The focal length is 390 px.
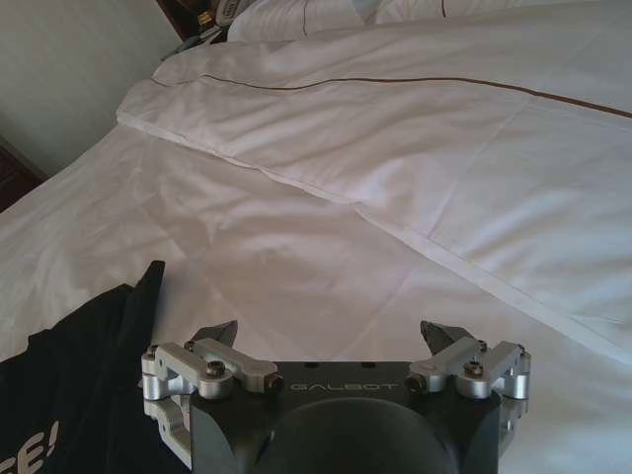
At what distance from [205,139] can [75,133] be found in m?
2.80

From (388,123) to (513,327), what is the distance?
265mm

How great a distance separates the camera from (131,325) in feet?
1.76

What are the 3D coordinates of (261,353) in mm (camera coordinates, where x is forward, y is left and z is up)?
(418, 54, -122)

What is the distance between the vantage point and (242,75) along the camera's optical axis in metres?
0.92

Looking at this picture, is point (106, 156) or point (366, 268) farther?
point (106, 156)

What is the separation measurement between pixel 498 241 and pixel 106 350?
1.705 ft

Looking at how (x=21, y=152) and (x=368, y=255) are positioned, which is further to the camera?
(x=21, y=152)

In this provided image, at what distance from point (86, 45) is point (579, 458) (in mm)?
3583

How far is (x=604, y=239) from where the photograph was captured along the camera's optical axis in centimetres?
29.0

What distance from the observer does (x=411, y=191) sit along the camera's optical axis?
15.66 inches

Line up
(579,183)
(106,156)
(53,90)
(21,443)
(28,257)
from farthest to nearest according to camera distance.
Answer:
1. (53,90)
2. (106,156)
3. (28,257)
4. (21,443)
5. (579,183)

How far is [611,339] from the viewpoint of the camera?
0.28 metres

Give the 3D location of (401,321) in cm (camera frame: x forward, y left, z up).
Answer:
(38.1, -8.9, -8.0)

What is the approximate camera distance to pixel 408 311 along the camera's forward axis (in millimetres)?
386

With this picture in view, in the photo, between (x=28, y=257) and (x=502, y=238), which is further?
(x=28, y=257)

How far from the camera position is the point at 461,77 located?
0.44 meters

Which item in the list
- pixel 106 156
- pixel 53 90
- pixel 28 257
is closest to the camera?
pixel 28 257

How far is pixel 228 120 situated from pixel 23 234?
713 mm

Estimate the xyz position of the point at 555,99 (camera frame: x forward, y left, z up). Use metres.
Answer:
(0.361, -0.230, 0.133)

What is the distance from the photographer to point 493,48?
0.45m

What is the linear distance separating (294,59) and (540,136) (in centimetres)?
59.2

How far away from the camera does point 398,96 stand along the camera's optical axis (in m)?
0.48
